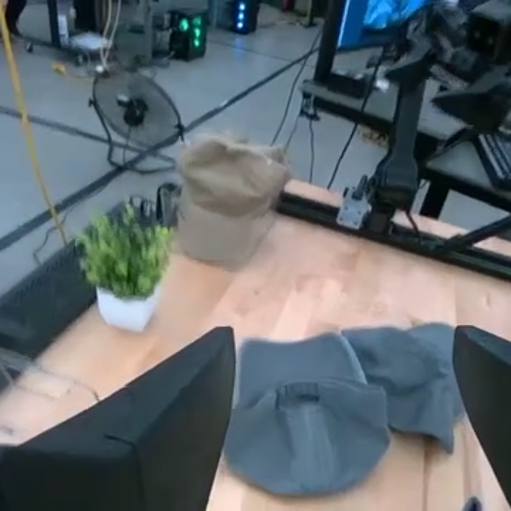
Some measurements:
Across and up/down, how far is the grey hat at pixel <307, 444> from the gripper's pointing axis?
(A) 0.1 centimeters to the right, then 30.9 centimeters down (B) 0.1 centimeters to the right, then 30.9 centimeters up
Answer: (A) 0.1 centimeters to the right, then 30.9 centimeters down
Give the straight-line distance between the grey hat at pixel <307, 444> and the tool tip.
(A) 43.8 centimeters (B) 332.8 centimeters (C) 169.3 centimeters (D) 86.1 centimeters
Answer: (A) 43.8 centimeters
